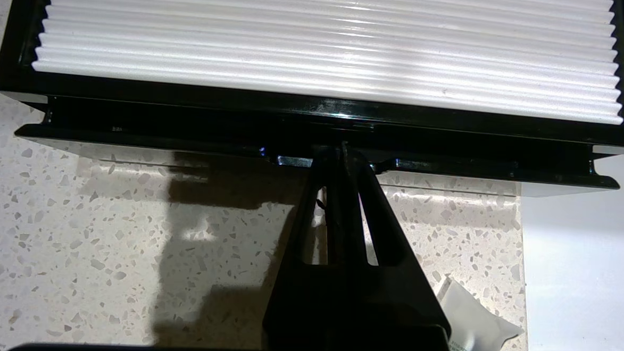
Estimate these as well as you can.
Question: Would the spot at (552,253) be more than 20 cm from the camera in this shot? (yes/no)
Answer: yes

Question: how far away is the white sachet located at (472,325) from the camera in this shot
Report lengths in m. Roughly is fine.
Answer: 0.15 m

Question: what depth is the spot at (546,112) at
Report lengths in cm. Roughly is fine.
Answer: 11 cm

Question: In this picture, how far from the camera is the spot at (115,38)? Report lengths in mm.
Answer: 109 mm

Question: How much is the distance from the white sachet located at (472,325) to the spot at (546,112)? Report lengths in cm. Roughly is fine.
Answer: 10 cm

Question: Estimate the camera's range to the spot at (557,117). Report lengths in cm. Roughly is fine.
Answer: 11 cm

